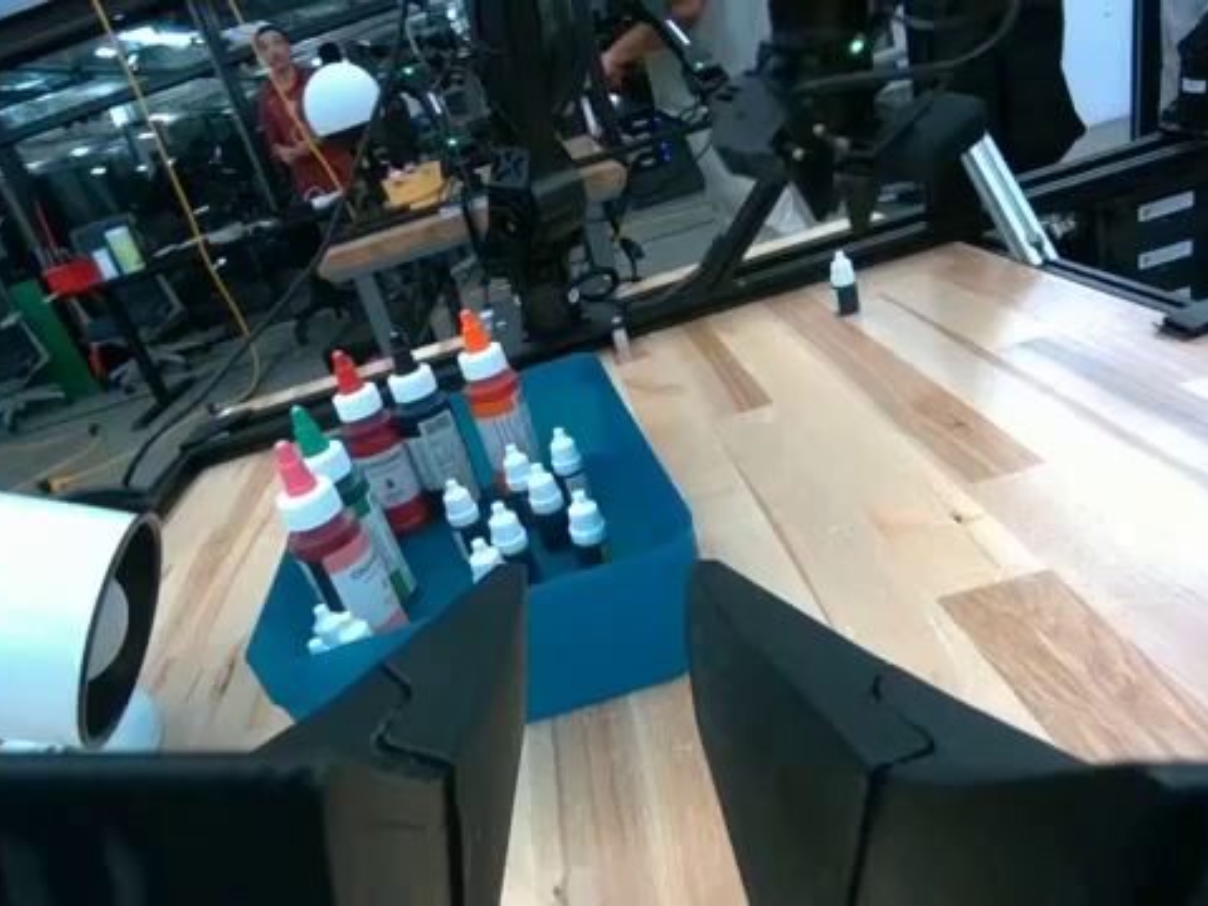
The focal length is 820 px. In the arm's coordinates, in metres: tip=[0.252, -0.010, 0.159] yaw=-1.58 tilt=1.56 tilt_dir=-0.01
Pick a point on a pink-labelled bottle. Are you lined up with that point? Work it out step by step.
Pink-labelled bottle: at (333, 549)
Going straight down, the gripper lands: below the image
Gap right in the image ≈ -0.132 m
Gap up in the image ≈ 0.238 m
Image right, in the arm's axes = (cos(yaw), sin(yaw)) = (cos(-1.58), sin(-1.58)) = (-0.009, -1.000)
Image up, in the arm's axes = (-sin(yaw), cos(yaw)) = (1.000, -0.009)
Move = gap right × image right + gap up × image up = -0.132 × (-0.009, -1.000) + 0.238 × (1.000, -0.009) = (0.239, 0.130) m
New position = tip + move = (0.252, -0.010) + (0.239, 0.130) = (0.491, 0.120) m
Length of the move = √(0.239² + 0.130²) = 0.272 m
Lined up (within 0.02 m)? 0.272 ≥ 0.02, so no
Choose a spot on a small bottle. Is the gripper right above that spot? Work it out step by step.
Small bottle: at (590, 532)
Going straight down, the gripper lands: below the image
Gap right in the image ≈ -0.019 m
Gap up in the image ≈ 0.268 m
Image right, in the arm's axes = (cos(yaw), sin(yaw)) = (cos(-1.58), sin(-1.58)) = (-0.009, -1.000)
Image up, in the arm's axes = (-sin(yaw), cos(yaw)) = (1.000, -0.009)
Move = gap right × image right + gap up × image up = -0.019 × (-0.009, -1.000) + 0.268 × (1.000, -0.009) = (0.268, 0.017) m
New position = tip + move = (0.252, -0.010) + (0.268, 0.017) = (0.520, 0.007) m
Length of the move = √(0.268² + 0.017²) = 0.269 m
Lined up (within 0.02 m)? 0.269 ≥ 0.02, so no
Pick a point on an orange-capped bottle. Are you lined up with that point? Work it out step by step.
Orange-capped bottle: at (494, 393)
Going straight down, the gripper lands: below the image
Gap right in the image ≈ -0.056 m
Gap up in the image ≈ 0.362 m
Image right, in the arm's axes = (cos(yaw), sin(yaw)) = (cos(-1.58), sin(-1.58)) = (-0.009, -1.000)
Image up, in the arm's axes = (-sin(yaw), cos(yaw)) = (1.000, -0.009)
Move = gap right × image right + gap up × image up = -0.056 × (-0.009, -1.000) + 0.362 × (1.000, -0.009) = (0.363, 0.053) m
New position = tip + move = (0.252, -0.010) + (0.363, 0.053) = (0.615, 0.043) m
Length of the move = √(0.363² + 0.053²) = 0.367 m
Lined up (within 0.02 m)? 0.367 ≥ 0.02, so no
